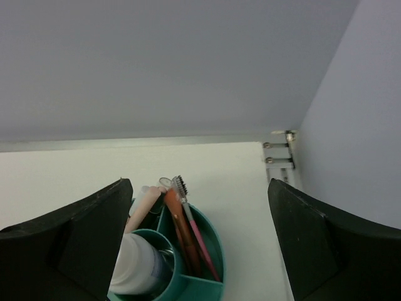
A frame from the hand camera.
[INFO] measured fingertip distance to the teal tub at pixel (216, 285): 5.0 inches.
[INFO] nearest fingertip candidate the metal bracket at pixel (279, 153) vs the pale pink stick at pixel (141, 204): The pale pink stick.
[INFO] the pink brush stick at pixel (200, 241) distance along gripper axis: 0.6 inches.
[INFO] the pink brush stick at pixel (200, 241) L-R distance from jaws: 0.1 inches right.
